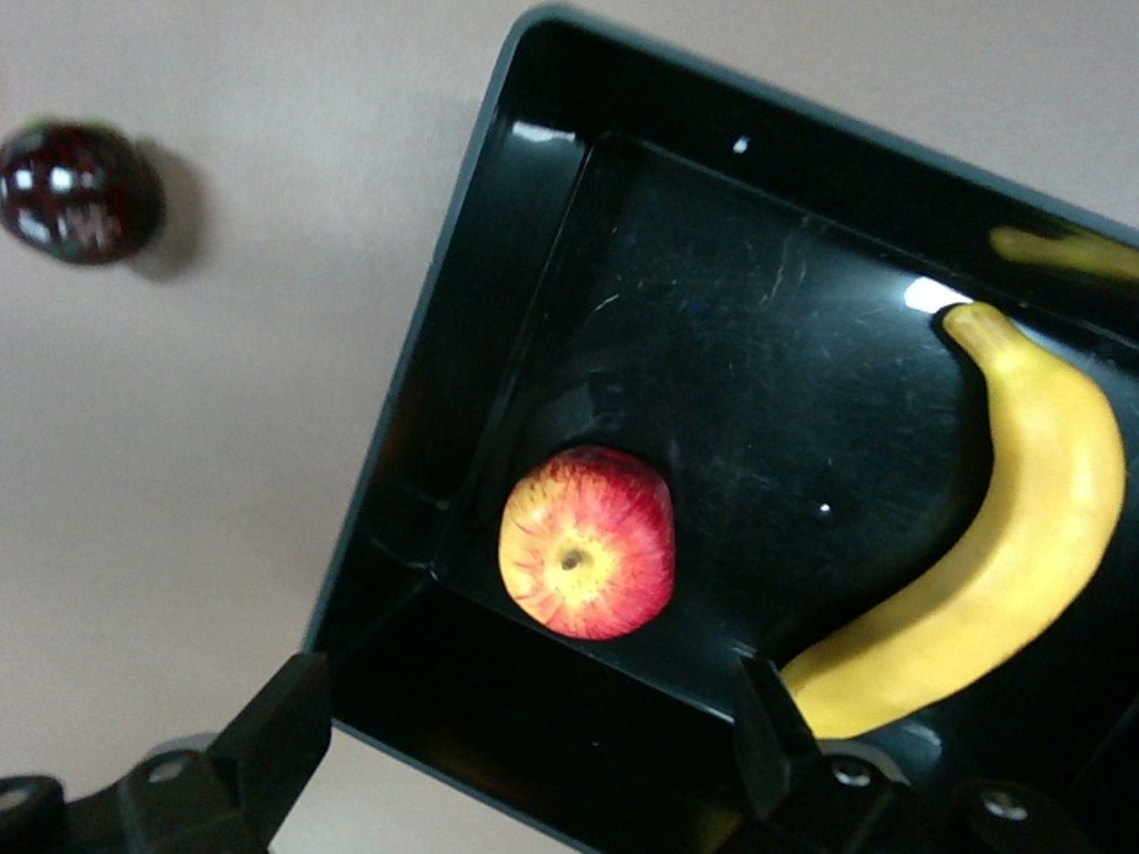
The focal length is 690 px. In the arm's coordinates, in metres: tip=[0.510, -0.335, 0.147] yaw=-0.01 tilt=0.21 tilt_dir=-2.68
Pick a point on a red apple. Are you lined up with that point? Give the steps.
Red apple: pixel (588, 566)
Going straight down, the gripper lands at: (590, 564)
Offset right in the image ≈ -0.001 m
Offset up in the image ≈ -0.001 m
Image right, in the arm's axes = (cos(yaw), sin(yaw)) = (cos(-0.01), sin(-0.01)) = (1.000, -0.010)
Image up, in the arm's axes = (-sin(yaw), cos(yaw)) = (0.010, 1.000)
Move = offset right × image right + offset up × image up = -0.001 × (1.000, -0.010) + (-0.001) × (0.010, 1.000) = (-0.001, -0.001) m
Goal = tip + move = (0.510, -0.335) + (-0.001, -0.001) = (0.509, -0.336) m
Distance to move = √((-0.001)² + (-0.001)²) = 0.001 m
Lined up (within 0.02 m)? 0.001 < 0.02, so yes
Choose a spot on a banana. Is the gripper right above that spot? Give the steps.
Banana: pixel (1015, 570)
Going straight down, the gripper lands at: (590, 564)
Offset right in the image ≈ 0.149 m
Offset up in the image ≈ -0.004 m
Image right, in the arm's axes = (cos(yaw), sin(yaw)) = (cos(-0.01), sin(-0.01)) = (1.000, -0.010)
Image up, in the arm's axes = (-sin(yaw), cos(yaw)) = (0.010, 1.000)
Move = offset right × image right + offset up × image up = 0.149 × (1.000, -0.010) + (-0.004) × (0.010, 1.000) = (0.149, -0.005) m
Goal = tip + move = (0.510, -0.335) + (0.149, -0.005) = (0.659, -0.340) m
Distance to move = √(0.149² + (-0.005)²) = 0.149 m
Lined up (within 0.02 m)? 0.149 ≥ 0.02, so no
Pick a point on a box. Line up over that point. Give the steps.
Box: pixel (429, 356)
Going straight down, the gripper lands at: (590, 564)
Offset right in the image ≈ -0.047 m
Offset up in the image ≈ 0.077 m
Image right, in the arm's axes = (cos(yaw), sin(yaw)) = (cos(-0.01), sin(-0.01)) = (1.000, -0.010)
Image up, in the arm's axes = (-sin(yaw), cos(yaw)) = (0.010, 1.000)
Move = offset right × image right + offset up × image up = -0.047 × (1.000, -0.010) + 0.077 × (0.010, 1.000) = (-0.046, 0.077) m
Goal = tip + move = (0.510, -0.335) + (-0.046, 0.077) = (0.464, -0.258) m
Distance to move = √((-0.046)² + 0.077²) = 0.090 m
Lined up before the move (within 0.02 m)? 0.090 ≥ 0.02, so no
